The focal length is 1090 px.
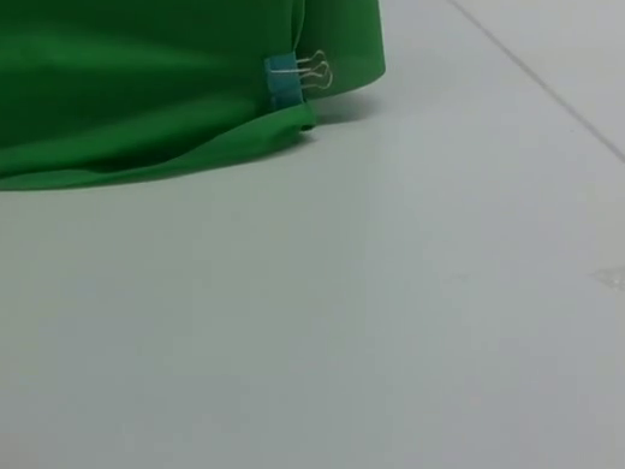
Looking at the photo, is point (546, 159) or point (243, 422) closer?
point (243, 422)

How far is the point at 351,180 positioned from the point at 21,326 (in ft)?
0.703

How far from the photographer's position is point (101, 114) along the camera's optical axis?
2.131 ft

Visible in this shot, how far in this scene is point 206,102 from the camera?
0.659 meters

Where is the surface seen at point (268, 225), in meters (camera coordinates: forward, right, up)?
(0.577, -0.023, 0.005)

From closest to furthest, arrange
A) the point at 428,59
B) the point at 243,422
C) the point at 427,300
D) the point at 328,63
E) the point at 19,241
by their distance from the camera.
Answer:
the point at 243,422 < the point at 427,300 < the point at 19,241 < the point at 328,63 < the point at 428,59

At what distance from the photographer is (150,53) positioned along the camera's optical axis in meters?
0.643

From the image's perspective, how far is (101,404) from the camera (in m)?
0.437

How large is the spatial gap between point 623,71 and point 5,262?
432mm

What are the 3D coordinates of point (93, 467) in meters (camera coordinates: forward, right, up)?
(0.402, -0.083, -0.088)

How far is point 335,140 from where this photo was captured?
676mm

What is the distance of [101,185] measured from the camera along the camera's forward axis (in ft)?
2.086

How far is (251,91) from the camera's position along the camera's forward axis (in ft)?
2.184

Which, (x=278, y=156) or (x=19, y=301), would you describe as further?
(x=278, y=156)

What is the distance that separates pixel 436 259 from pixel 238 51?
0.200 m

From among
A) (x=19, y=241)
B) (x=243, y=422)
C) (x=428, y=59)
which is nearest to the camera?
(x=243, y=422)

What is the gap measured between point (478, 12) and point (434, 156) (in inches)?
11.70

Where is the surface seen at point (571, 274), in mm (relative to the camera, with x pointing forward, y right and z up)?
(513, 119, -19)

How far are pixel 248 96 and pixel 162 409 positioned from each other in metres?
0.279

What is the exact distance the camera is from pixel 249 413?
0.429 metres

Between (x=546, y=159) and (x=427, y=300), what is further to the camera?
(x=546, y=159)

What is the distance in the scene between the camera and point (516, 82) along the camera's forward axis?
0.747m

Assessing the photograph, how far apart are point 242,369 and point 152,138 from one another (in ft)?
0.765
